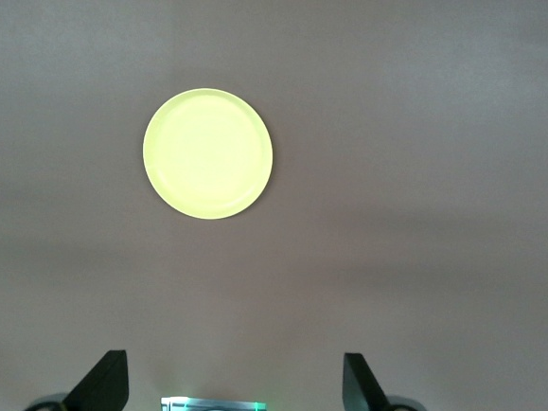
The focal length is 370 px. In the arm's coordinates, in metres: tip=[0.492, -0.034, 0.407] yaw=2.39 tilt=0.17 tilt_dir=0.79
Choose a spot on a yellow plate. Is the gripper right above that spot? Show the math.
Yellow plate: at (207, 146)
Spot straight below the gripper: (254, 194)
Gap right in the image ≈ -0.067 m
Gap up in the image ≈ 0.070 m
Image right, in the arm's axes = (cos(yaw), sin(yaw)) = (cos(2.39), sin(2.39)) = (-0.731, 0.683)
Image up, in the arm's axes = (-sin(yaw), cos(yaw)) = (-0.683, -0.731)
Move = gap right × image right + gap up × image up = -0.067 × (-0.731, 0.683) + 0.070 × (-0.683, -0.731) = (0.001, -0.097) m
Target = tip + move = (0.492, -0.034) + (0.001, -0.097) = (0.493, -0.131) m
Length of the move = √(0.001² + (-0.097)²) = 0.097 m
Lined up (within 0.02 m)? 0.097 ≥ 0.02, so no
